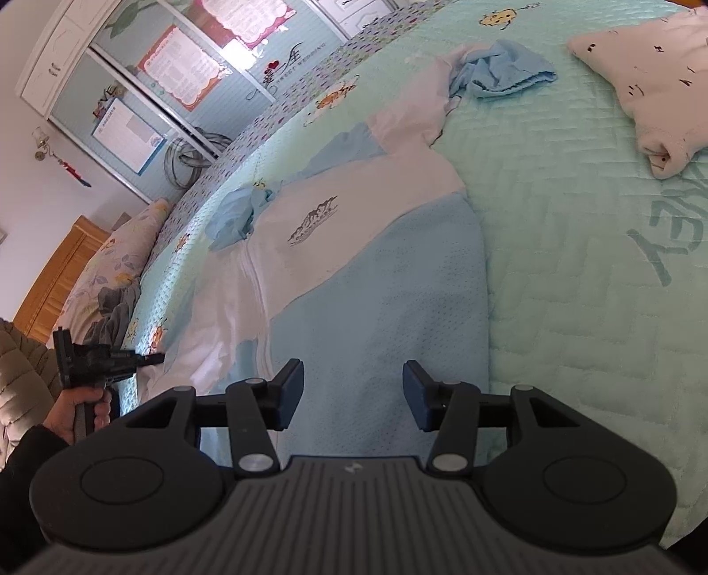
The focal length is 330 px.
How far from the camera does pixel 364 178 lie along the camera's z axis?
32.4 centimetres

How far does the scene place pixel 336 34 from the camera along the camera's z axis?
71.20 inches

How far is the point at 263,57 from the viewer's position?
1847 millimetres

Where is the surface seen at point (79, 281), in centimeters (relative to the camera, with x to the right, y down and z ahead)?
(-127.4, -3.7, 113.2)

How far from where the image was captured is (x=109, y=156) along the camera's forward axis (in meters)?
2.020

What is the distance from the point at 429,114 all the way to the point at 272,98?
7.325 feet

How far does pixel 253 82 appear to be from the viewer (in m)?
1.966

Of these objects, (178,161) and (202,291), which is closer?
(202,291)

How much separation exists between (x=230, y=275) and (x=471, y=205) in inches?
12.89

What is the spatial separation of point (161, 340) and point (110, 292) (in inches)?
28.36

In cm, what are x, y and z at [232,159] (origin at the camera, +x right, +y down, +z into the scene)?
(-45.1, -47.7, 109.3)

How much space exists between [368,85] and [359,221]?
40.0 centimetres

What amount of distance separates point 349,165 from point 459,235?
8.37 inches

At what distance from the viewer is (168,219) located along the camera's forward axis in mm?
1548

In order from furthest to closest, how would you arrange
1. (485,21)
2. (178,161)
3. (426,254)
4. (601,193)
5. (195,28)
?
(178,161) > (195,28) > (485,21) > (426,254) > (601,193)

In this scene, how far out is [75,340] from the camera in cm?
85.7

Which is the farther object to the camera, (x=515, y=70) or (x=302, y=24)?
(x=302, y=24)

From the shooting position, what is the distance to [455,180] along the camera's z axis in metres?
0.230

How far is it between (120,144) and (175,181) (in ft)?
2.017

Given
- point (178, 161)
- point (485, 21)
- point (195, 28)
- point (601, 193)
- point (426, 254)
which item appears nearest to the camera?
point (601, 193)

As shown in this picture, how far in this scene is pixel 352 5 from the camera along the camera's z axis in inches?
65.27

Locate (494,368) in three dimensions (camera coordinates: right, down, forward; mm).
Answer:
(65, 38, 143)

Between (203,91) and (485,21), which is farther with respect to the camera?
(203,91)
